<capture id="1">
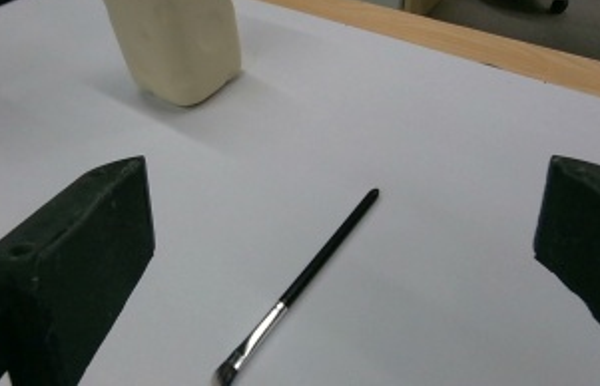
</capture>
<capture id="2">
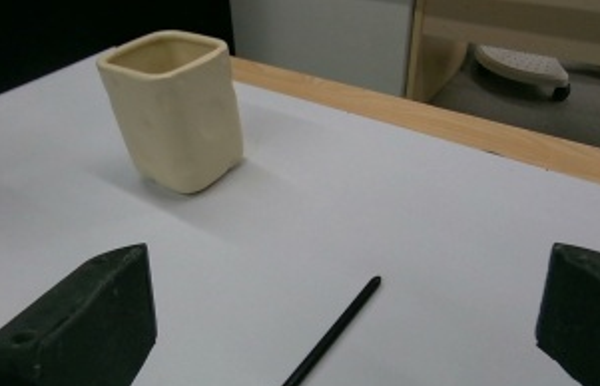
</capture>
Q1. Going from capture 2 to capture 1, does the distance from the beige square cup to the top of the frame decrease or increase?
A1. decrease

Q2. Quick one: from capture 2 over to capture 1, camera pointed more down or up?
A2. down

